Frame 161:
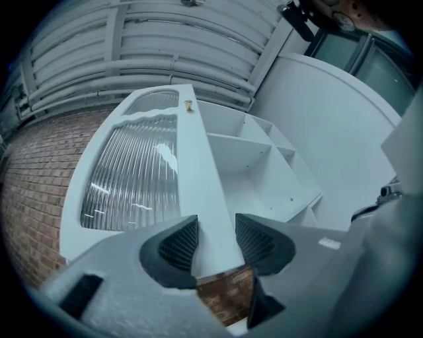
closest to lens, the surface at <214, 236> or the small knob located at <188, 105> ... The surface at <214, 236>
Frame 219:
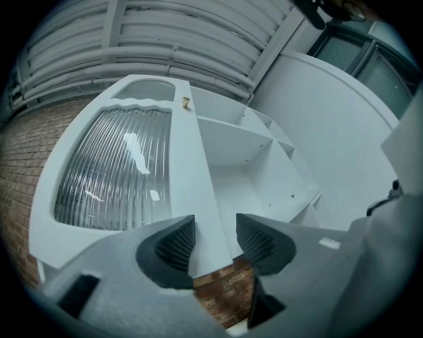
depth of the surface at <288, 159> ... 38 cm
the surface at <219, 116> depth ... 60 cm
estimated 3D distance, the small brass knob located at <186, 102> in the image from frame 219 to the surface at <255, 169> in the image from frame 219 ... 46 cm
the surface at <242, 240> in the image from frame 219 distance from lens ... 8 cm
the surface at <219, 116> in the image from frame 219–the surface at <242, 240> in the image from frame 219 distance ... 66 cm
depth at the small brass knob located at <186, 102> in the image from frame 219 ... 22 cm
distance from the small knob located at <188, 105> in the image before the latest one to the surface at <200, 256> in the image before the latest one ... 25 cm
